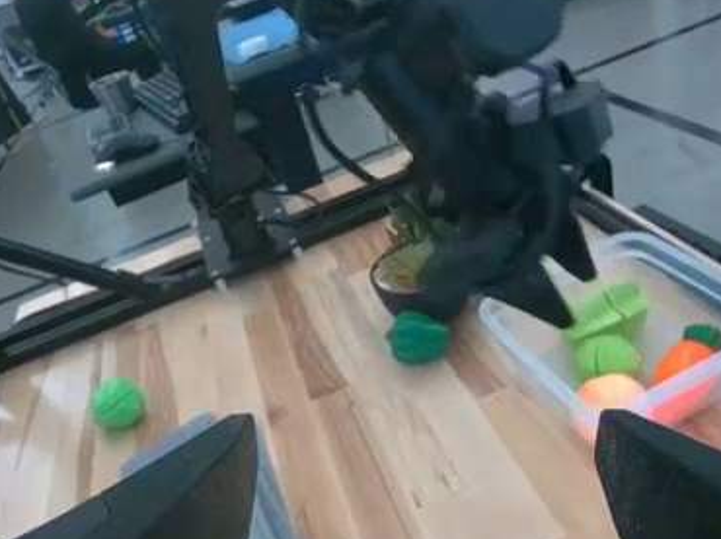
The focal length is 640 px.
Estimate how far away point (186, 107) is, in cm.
66.7
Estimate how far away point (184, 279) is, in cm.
81.7
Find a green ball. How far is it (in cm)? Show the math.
Location: (117, 397)
Edges: (92, 403), (145, 403)
Apparent size = 145 − 92 = 53 px
True size ≈ 5.0 cm
Distance = focal length × true size / apparent size = 640 × 5.0 / 53 = 60.4 cm
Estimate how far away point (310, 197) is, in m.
0.875
